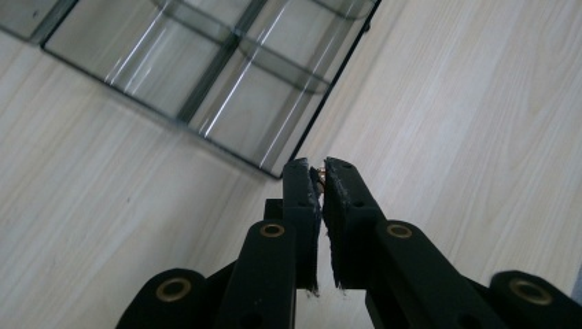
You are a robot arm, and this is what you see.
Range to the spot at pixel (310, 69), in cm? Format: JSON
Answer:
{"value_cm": 19.0}
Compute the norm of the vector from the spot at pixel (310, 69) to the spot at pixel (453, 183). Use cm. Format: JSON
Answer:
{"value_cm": 11.8}
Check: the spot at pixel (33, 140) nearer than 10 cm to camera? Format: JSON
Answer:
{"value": false}
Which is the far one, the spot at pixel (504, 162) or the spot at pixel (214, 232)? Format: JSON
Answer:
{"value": "spot at pixel (504, 162)"}
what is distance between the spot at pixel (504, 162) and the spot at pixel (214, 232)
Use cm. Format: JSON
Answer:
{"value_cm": 19.3}
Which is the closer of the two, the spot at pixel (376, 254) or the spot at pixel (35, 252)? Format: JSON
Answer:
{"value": "spot at pixel (376, 254)"}
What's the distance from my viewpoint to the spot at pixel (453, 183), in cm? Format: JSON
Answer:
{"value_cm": 19.2}
